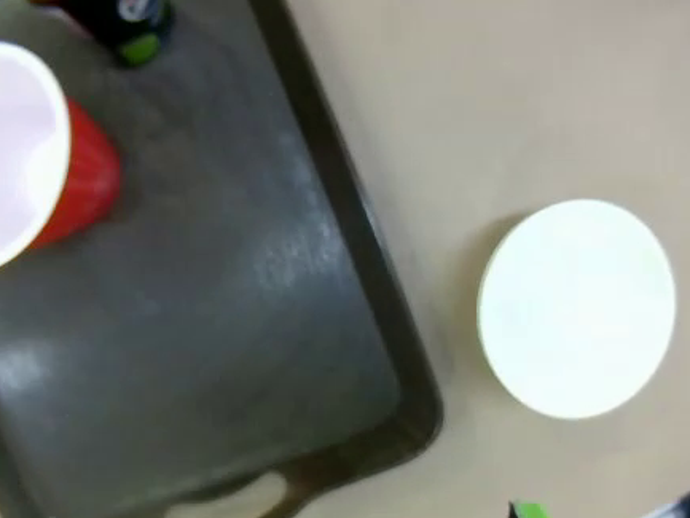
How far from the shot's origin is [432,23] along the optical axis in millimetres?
320

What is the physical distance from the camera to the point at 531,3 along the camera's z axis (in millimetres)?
321

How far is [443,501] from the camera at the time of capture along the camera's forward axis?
0.331 metres

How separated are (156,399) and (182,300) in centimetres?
6.2

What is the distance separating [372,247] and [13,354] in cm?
23.0

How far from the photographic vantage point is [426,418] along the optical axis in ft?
1.013

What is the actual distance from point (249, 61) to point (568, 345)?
233mm

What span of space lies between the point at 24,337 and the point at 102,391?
0.061 metres

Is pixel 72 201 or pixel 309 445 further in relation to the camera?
pixel 309 445

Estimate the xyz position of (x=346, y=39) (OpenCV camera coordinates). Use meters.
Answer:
(0.002, -0.127, 0.319)

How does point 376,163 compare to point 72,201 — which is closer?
point 72,201

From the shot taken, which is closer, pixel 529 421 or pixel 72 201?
pixel 72 201

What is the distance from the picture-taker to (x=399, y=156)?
32.2 centimetres

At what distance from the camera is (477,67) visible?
0.322 meters

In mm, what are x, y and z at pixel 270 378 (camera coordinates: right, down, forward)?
(-43, 68, 322)

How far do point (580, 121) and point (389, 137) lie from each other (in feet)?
0.386

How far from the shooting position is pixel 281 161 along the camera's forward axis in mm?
317

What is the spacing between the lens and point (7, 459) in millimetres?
315

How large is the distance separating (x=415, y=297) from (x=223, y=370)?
11.7 centimetres

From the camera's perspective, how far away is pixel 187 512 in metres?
0.319

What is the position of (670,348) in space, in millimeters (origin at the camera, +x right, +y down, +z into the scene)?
(211, 54, 331)
